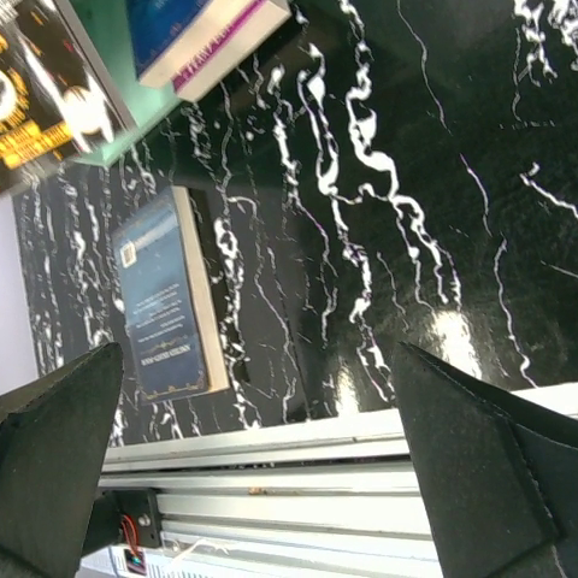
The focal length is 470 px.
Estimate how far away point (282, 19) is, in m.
0.38
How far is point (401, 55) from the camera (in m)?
0.32
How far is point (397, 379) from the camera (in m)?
0.14
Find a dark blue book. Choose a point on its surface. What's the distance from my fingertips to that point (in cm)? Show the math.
Where the fingertips would meet: pixel (255, 355), depth ≈ 14.9 cm
Dark blue book: pixel (172, 328), depth ≈ 48.9 cm
Ahead = object depth − fingertip depth = 48.9 − 14.9 = 34.0 cm
Right of the fingertips ≈ -9.0 cm
Down from the fingertips ≈ 1.6 cm
Distance = √(ahead² + right² + down²) = √(34.0² + (-9.0)² + 1.6²) = 35.2 cm
